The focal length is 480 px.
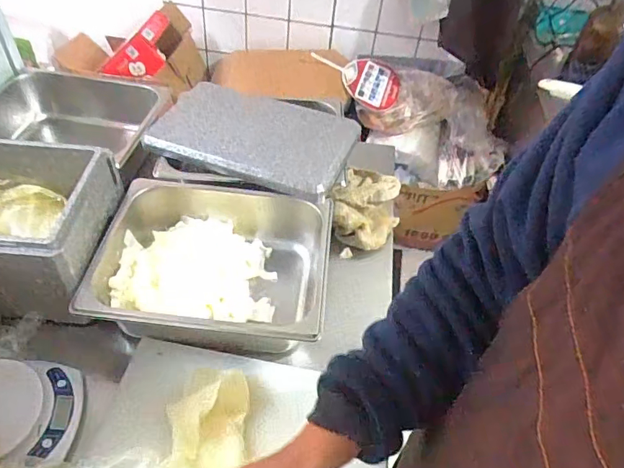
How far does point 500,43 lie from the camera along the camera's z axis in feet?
4.79

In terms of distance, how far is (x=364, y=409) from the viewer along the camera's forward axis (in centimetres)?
40.8

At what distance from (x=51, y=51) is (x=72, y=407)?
146.2cm

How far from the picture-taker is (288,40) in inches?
65.87

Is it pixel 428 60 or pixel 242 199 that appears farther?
pixel 428 60

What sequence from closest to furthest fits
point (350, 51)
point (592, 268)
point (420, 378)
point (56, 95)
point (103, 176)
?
1. point (592, 268)
2. point (420, 378)
3. point (103, 176)
4. point (56, 95)
5. point (350, 51)

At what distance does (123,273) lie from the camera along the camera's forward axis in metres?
0.71

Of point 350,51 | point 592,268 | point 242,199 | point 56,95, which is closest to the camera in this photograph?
point 592,268

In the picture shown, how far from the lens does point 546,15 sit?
1419mm

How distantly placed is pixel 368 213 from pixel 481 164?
854 millimetres

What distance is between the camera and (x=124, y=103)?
110.6 cm

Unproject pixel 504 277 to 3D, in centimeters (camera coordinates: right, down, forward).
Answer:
(14.3, 3.3, 36.1)

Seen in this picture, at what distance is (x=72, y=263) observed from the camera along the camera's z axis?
633mm

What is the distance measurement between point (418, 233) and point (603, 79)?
148.7 cm

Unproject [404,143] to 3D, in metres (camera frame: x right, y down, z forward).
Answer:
(0.298, -0.292, 1.590)

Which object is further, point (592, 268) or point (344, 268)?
point (344, 268)

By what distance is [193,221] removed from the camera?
32.13 inches

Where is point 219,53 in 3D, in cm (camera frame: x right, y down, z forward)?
(-32.1, -62.6, 171.7)

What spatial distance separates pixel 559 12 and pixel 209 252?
1249 millimetres

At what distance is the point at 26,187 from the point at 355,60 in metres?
1.16

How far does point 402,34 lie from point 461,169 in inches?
18.31

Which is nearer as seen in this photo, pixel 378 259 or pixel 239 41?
pixel 378 259

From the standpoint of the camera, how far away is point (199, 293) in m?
0.75
